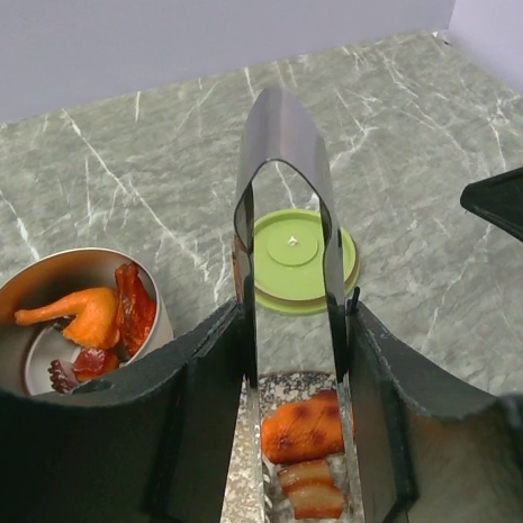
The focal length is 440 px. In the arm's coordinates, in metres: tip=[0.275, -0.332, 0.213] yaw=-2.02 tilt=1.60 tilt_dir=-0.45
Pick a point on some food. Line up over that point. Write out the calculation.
Food: pixel (309, 488)
Spot straight below the gripper: (279, 462)
Error right in the image ≈ 0.019 m
Error up in the image ≈ -0.015 m
Image right, in the arm's axes = (cos(yaw), sin(yaw)) = (cos(-2.02), sin(-2.02)) = (-0.434, -0.901)
Image up, in the arm's axes = (-sin(yaw), cos(yaw)) = (0.901, -0.434)
Move = error right * image right + error up * image up = 0.019 * (-0.434, -0.901) + (-0.015) * (0.901, -0.434) = (-0.022, -0.011) m
Target = tip + move = (0.275, -0.332) + (-0.022, -0.011) = (0.253, -0.343) m
Distance to move = sqrt((-0.022)^2 + (-0.011)^2) = 0.025 m
Lined up before moving (within 0.02 m)? 0.025 >= 0.02, so no
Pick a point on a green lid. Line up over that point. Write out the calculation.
Green lid: pixel (287, 235)
Spot straight below the gripper: (279, 462)
Error right in the image ≈ -0.007 m
Error up in the image ≈ 0.200 m
Image right, in the arm's axes = (cos(yaw), sin(yaw)) = (cos(-2.02), sin(-2.02)) = (-0.434, -0.901)
Image up, in the arm's axes = (-sin(yaw), cos(yaw)) = (0.901, -0.434)
Move = error right * image right + error up * image up = -0.007 * (-0.434, -0.901) + 0.200 * (0.901, -0.434) = (0.183, -0.080) m
Target = tip + move = (0.275, -0.332) + (0.183, -0.080) = (0.458, -0.412) m
Distance to move = sqrt(0.183^2 + (-0.080)^2) = 0.200 m
Lined up before moving (within 0.02 m)? 0.200 >= 0.02, so no
